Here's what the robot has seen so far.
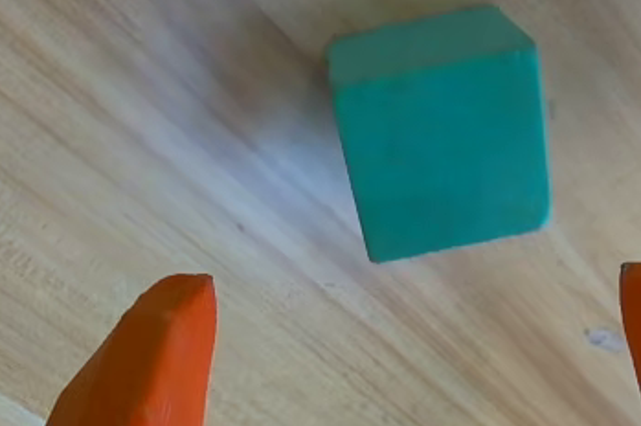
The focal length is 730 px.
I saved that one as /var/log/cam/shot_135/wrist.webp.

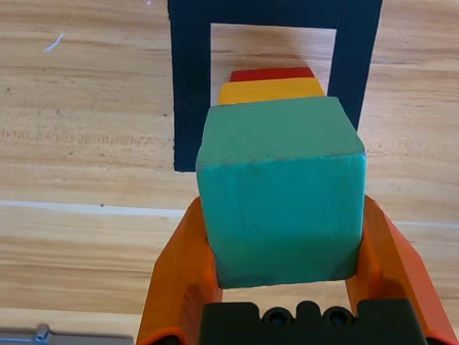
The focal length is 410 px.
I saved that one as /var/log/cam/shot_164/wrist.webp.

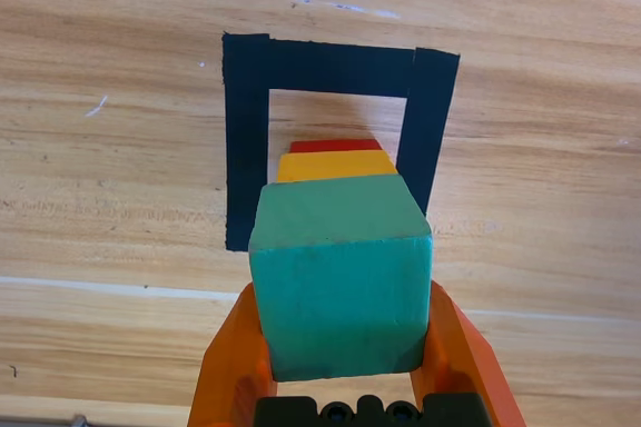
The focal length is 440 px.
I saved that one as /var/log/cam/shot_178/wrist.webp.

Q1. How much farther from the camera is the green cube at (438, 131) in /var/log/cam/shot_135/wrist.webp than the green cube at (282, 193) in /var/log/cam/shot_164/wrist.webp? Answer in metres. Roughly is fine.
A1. 0.04m

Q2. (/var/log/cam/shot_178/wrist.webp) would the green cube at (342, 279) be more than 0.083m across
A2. No

